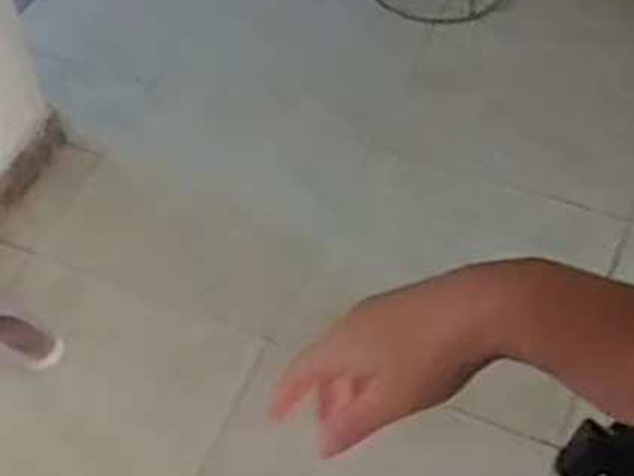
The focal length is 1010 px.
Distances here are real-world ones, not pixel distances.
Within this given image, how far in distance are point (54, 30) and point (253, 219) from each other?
0.712 m

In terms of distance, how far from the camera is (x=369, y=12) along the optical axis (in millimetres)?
2260

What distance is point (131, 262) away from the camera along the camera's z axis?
70.95 inches

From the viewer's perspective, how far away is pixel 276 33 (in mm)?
2385

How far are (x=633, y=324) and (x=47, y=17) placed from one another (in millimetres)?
1836

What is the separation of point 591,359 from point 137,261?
1.396 metres

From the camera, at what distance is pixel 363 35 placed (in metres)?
2.333

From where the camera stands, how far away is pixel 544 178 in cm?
193.1

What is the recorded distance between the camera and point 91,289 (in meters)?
1.773

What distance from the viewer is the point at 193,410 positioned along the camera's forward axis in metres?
1.651

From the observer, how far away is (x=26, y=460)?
5.324 ft

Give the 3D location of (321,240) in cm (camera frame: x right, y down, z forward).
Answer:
(0.4, 0.3, 168.7)

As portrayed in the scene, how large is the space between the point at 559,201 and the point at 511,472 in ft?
2.056

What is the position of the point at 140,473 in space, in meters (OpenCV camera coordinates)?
(-0.285, 0.379, 1.607)

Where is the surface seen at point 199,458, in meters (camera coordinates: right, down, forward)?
(-0.190, 0.352, 1.605)

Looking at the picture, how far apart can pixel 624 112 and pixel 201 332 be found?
0.914 meters

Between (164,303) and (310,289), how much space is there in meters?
0.263

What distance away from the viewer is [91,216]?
6.518 ft
